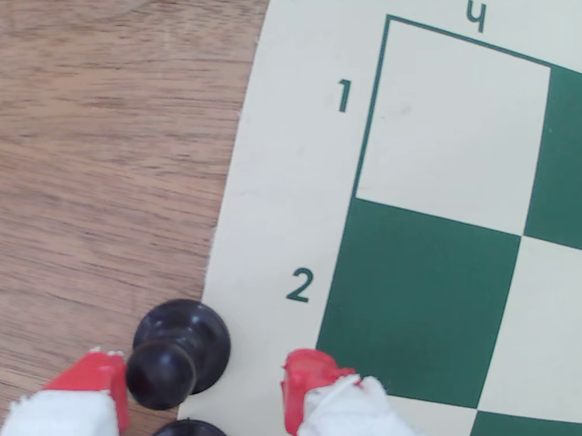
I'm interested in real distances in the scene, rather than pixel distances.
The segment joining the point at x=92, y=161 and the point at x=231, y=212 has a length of 2.9 cm.
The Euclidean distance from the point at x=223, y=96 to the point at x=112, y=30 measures 2.7 cm.
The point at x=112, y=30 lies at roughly 13.7 cm from the camera.
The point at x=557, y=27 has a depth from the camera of 14.0 cm.
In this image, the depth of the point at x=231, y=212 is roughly 13.8 cm.
